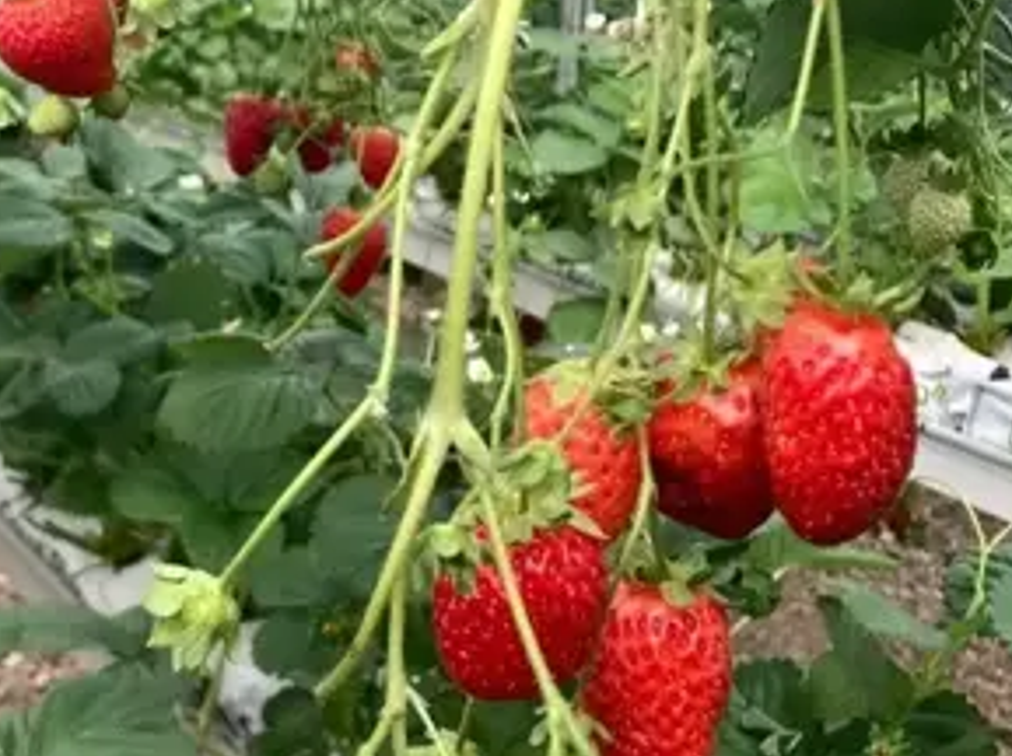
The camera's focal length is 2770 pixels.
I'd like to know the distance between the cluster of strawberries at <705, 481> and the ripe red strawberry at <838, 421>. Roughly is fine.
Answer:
29 mm
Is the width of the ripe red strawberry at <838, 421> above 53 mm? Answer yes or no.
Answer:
no
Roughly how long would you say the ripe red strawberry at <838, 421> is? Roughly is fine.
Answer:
43 mm
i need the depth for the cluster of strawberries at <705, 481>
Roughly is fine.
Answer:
508 mm
